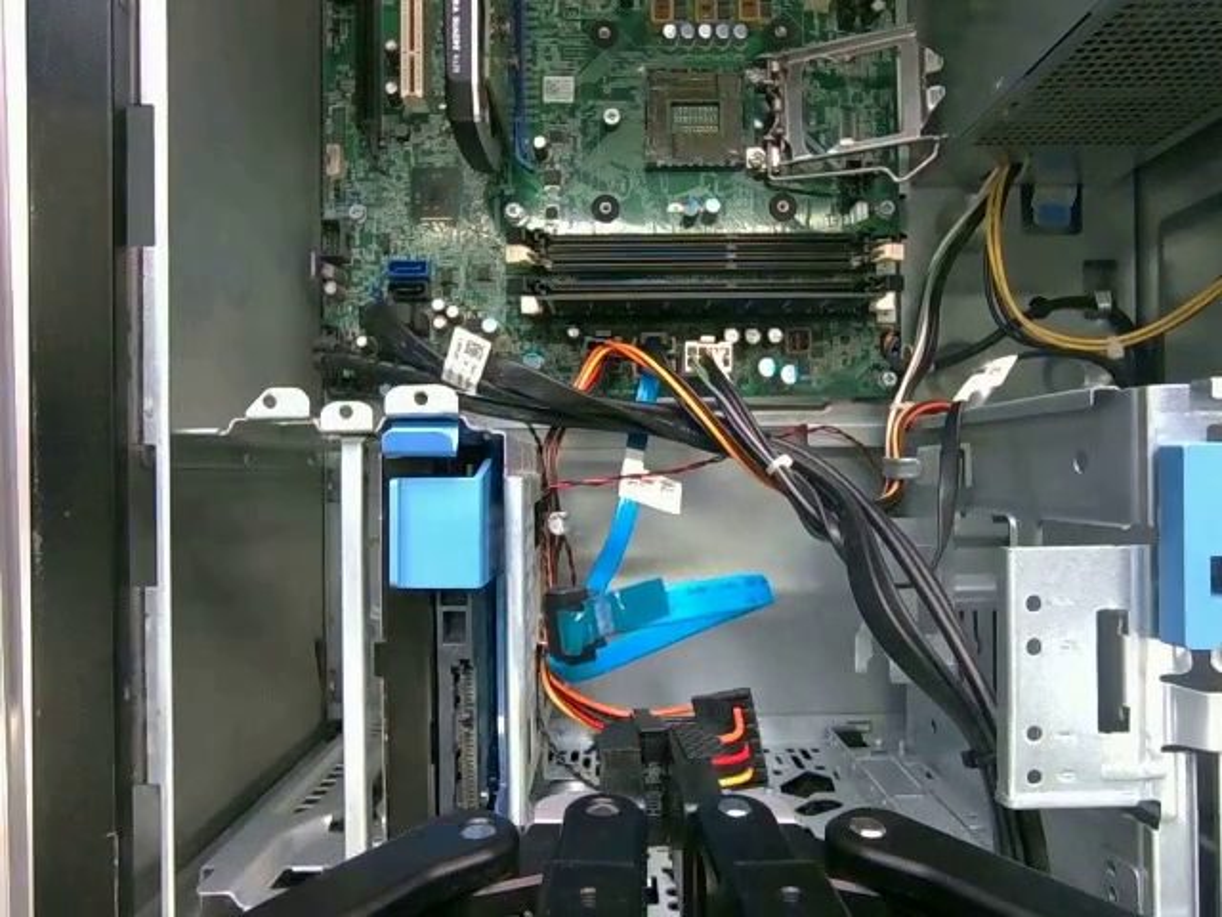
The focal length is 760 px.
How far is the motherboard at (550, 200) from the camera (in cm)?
32.1
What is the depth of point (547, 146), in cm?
31.4
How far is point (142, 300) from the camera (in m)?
0.168
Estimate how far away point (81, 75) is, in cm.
16.2
